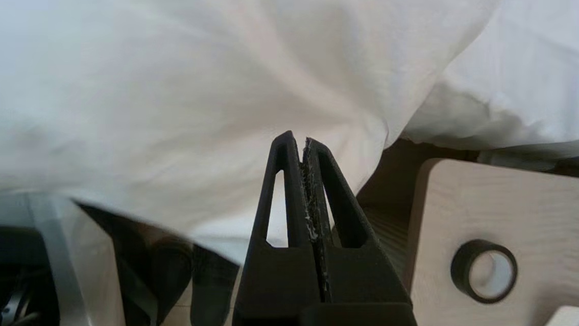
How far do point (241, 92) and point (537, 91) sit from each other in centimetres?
25.5

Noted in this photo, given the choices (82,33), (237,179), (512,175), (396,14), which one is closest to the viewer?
(82,33)

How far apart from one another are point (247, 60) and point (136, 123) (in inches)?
2.65

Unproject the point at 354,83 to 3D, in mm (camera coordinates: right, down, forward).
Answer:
(38, -47, 198)

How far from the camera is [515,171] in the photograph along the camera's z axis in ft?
1.113

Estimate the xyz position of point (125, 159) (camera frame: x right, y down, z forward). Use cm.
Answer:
(-9.1, -0.2, 17.9)

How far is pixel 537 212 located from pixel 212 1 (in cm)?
37.2

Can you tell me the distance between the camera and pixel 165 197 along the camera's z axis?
19.8 centimetres

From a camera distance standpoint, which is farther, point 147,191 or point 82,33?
point 147,191

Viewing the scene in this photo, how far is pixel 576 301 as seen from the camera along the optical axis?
1.212ft

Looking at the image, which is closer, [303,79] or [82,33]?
[82,33]

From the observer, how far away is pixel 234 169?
0.203m

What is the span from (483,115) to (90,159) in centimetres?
30.9

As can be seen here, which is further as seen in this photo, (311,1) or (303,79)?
(303,79)

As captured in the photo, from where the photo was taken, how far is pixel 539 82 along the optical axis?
27.7 centimetres

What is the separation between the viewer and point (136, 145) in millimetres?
177

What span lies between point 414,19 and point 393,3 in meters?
0.017

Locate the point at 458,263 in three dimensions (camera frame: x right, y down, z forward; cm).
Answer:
(16.0, 9.6, 31.9)

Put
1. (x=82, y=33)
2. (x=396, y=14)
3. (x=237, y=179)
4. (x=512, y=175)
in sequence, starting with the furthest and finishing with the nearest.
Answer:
(x=512, y=175) → (x=237, y=179) → (x=396, y=14) → (x=82, y=33)

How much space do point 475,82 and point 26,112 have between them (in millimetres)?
302

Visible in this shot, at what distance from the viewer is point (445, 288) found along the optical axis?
0.327 meters

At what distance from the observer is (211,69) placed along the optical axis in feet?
0.548

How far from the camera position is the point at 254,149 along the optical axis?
202 millimetres
